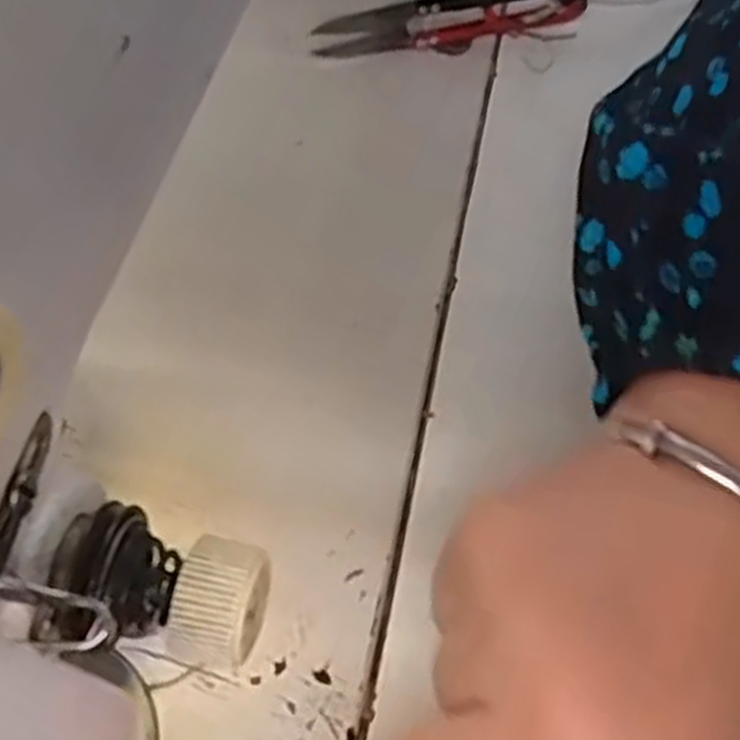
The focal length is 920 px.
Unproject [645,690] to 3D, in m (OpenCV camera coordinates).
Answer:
(0.056, 0.066, 0.192)

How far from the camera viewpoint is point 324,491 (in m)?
0.293

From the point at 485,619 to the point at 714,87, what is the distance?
6.85 inches

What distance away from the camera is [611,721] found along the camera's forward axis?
189 mm

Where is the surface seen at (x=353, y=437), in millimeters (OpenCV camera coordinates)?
(-5, 22, 303)

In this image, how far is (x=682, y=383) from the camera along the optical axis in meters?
0.229

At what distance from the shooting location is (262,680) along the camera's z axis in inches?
10.57

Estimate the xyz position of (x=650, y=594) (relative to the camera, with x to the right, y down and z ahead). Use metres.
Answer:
(0.060, 0.048, 0.198)

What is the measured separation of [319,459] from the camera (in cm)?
29.8

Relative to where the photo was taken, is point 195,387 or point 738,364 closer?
point 738,364

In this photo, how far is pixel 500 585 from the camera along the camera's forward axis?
0.671ft

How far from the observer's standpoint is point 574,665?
0.192 metres

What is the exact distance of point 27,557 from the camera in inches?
5.65

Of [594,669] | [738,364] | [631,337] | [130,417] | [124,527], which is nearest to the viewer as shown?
[124,527]

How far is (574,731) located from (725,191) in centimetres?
13.8

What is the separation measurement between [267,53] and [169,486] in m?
0.172

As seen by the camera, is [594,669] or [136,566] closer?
[136,566]

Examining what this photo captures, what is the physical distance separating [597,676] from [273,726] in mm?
109

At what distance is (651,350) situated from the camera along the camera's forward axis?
0.238 meters

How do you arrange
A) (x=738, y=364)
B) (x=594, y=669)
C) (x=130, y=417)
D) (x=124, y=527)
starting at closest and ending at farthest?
(x=124, y=527), (x=594, y=669), (x=738, y=364), (x=130, y=417)

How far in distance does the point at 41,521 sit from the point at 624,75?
1.002 ft

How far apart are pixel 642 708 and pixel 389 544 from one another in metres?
0.107

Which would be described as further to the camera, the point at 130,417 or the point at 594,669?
the point at 130,417
